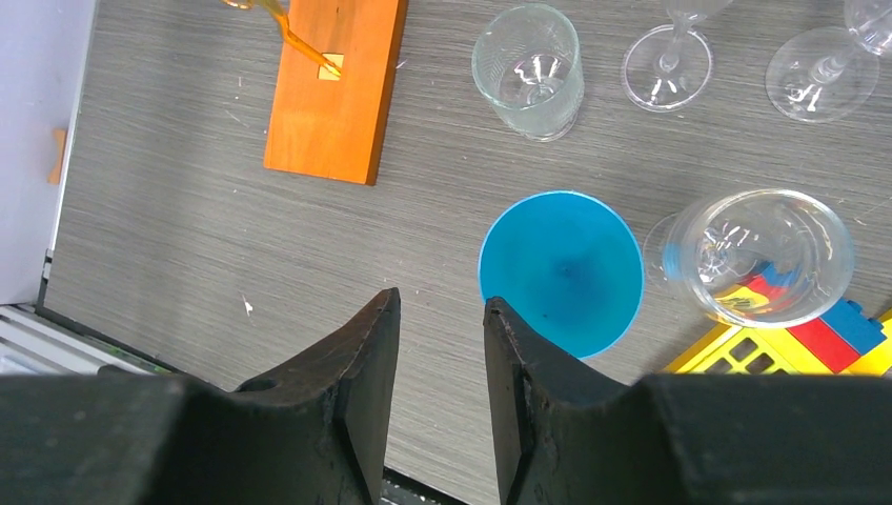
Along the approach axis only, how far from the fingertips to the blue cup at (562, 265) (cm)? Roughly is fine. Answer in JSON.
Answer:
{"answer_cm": 10}
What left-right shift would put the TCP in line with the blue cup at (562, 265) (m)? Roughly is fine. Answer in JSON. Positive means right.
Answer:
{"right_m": 0.08}
